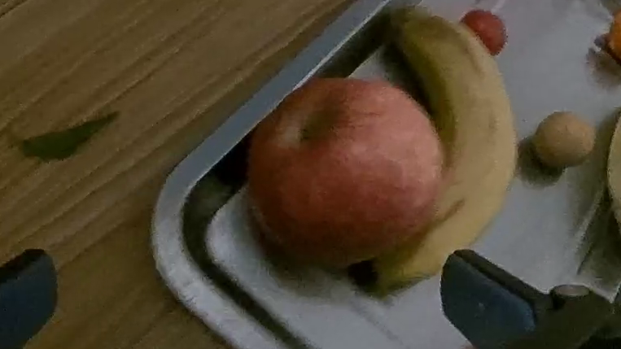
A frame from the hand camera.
<question>If this image were shown on a transparent display and viewed from its front, is the small dark-red round fruit located at [486, 25] to the right or left of the green leaf?</question>
<answer>right</answer>
<question>From the viewpoint of someone standing in front of the camera but facing away from the lens, on which side, right or left, does the small dark-red round fruit located at [486, 25] sit relative to the green leaf?</question>
<answer>right</answer>
